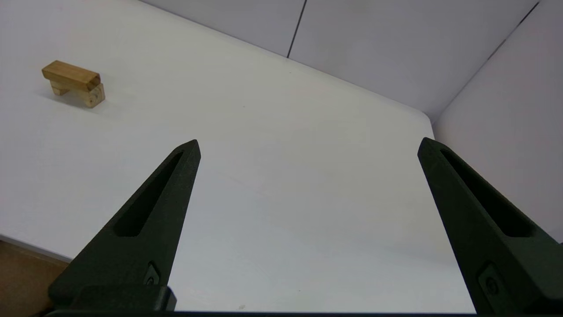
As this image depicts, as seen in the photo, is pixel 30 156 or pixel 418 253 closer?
pixel 30 156

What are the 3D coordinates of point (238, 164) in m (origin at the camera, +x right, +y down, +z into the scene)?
(-0.062, 0.007, 0.406)

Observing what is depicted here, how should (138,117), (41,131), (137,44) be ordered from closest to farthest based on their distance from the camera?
(41,131)
(138,117)
(137,44)

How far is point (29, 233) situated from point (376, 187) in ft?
1.42

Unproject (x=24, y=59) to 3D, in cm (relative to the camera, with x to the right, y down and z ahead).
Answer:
(-39.7, -15.4, 43.6)

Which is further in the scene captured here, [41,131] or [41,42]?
[41,42]

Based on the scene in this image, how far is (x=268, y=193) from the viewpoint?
38.7cm

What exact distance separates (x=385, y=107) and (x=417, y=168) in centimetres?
17.4

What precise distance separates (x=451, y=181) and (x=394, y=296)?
289mm

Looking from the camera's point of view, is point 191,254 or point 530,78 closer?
point 191,254

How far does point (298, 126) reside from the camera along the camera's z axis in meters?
0.50

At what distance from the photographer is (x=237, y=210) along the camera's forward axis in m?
0.36

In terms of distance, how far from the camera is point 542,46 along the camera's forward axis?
1.433ft

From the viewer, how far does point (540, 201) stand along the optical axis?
1.150ft

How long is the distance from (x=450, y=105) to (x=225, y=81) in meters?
0.48

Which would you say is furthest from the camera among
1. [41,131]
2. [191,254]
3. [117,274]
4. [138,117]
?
[138,117]

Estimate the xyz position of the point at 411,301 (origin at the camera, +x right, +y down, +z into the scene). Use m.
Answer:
(0.153, 0.168, 0.334)

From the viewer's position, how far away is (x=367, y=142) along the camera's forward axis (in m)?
0.52

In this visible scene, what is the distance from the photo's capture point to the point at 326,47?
24.22 inches

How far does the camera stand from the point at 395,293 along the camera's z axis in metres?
0.34

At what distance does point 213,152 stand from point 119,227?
336mm

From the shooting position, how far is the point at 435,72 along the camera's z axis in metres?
0.60

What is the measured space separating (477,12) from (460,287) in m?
0.47
